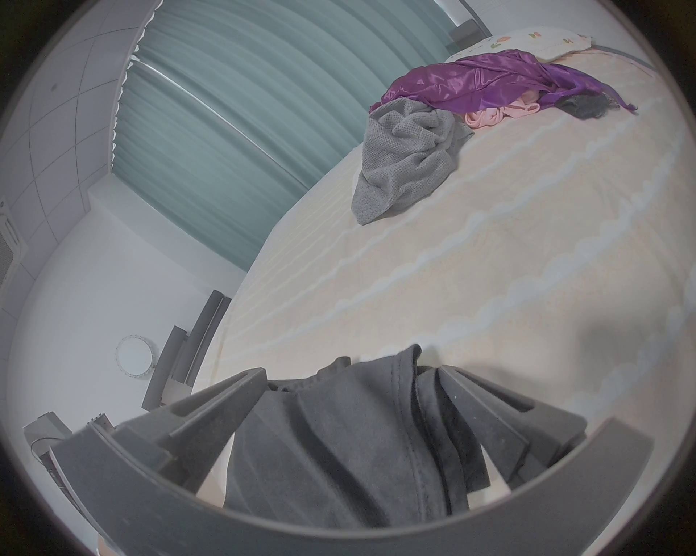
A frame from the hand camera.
(1) Which of the two, the spot at 222,296 or the spot at 267,197, is further from the camera?
Solution: spot at 222,296
(2) Is the spot at 356,299 nearer to the point the photo was taken from than the spot at 176,325? (yes/no)
Solution: yes
(3) What distance separates the spot at 356,299 from the spot at 176,325, in feet? Digits only.
Solution: 8.4
(4) Report the depth difference of the spot at 251,244 with respect to the spot at 405,331. [feet] Digits only.
Solution: 6.4
(5) How far is it from the spot at 267,197 over to the spot at 405,331, in feet? Digits only.
Solution: 6.0
(6) Please tell me the depth of the spot at 221,228 as seen from the camera. [feet] Digits only.
Solution: 6.3
